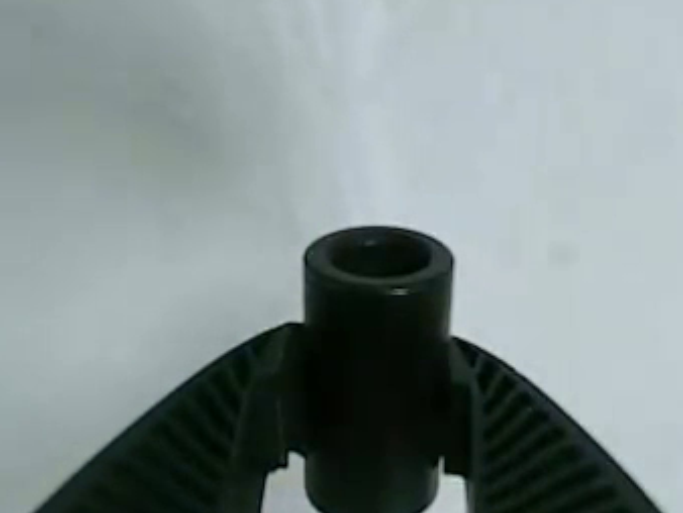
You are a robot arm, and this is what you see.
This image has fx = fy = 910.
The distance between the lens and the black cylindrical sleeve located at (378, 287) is 121 millimeters.
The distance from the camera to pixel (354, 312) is 122 millimeters.
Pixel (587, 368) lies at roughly 189 millimeters from the camera.
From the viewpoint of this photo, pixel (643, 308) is 185 millimeters away.
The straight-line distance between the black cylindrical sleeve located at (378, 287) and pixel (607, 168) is 76 millimeters.
